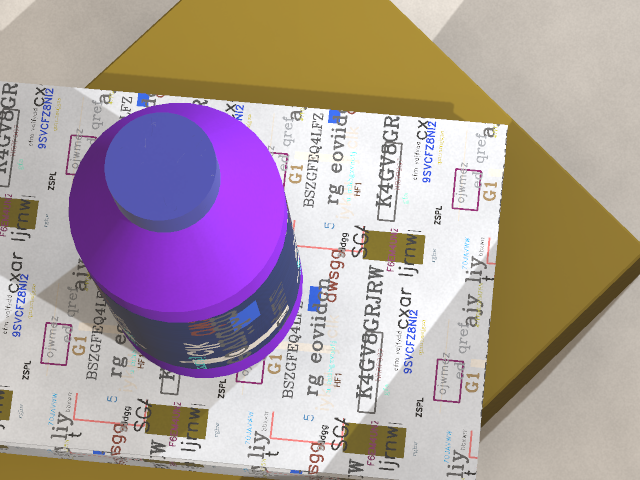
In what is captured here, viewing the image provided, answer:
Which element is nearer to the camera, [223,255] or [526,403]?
[223,255]

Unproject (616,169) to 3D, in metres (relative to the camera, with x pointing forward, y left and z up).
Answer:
(0.883, -0.101, 0.024)

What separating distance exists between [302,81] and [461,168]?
65 mm

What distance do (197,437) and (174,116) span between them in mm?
151

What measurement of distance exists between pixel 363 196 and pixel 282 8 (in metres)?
0.077

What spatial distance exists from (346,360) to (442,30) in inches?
5.53

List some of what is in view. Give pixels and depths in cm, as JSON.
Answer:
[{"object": "bottle", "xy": [188, 238], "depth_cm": 70.8}]

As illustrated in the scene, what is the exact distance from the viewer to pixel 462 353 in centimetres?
81.6

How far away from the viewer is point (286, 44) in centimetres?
86.2

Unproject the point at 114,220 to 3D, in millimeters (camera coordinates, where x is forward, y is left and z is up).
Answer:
(712, 56, 5)

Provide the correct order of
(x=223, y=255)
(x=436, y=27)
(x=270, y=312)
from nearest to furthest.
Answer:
1. (x=223, y=255)
2. (x=270, y=312)
3. (x=436, y=27)

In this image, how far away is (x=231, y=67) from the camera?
2.825 feet

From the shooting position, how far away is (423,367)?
32.11 inches

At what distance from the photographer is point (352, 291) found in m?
0.823

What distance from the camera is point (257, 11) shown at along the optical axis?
86.6 centimetres

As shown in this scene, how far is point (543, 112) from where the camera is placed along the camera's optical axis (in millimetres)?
889

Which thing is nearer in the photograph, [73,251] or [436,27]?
[73,251]

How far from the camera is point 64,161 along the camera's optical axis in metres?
0.838
